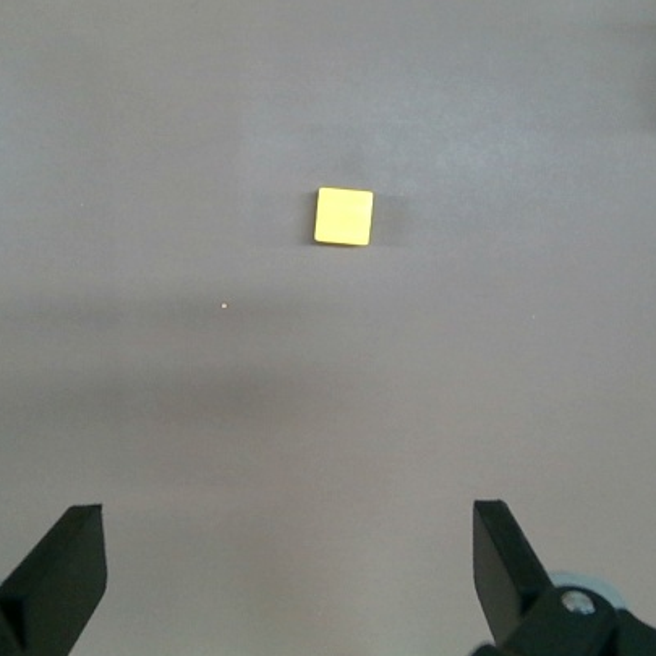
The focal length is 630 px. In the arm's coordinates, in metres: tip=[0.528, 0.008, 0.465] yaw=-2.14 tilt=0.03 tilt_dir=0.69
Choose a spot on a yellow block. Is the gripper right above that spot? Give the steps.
Yellow block: at (344, 209)
Where the gripper would land: (327, 295)
Offset right in the picture: about 0.017 m
Offset up in the picture: about 0.085 m
Picture right, in the arm's axes = (cos(yaw), sin(yaw)) = (cos(-2.14), sin(-2.14)) = (-0.539, -0.842)
Picture up, in the arm's axes = (-sin(yaw), cos(yaw)) = (0.842, -0.539)
Move = offset right * picture right + offset up * picture up = 0.017 * (-0.539, -0.842) + 0.085 * (0.842, -0.539) = (0.062, -0.060) m
New position = tip + move = (0.528, 0.008) + (0.062, -0.060) = (0.590, -0.052) m
Length of the move = sqrt(0.062^2 + (-0.060)^2) = 0.086 m
Lined up (within 0.02 m)? 0.086 >= 0.02, so no
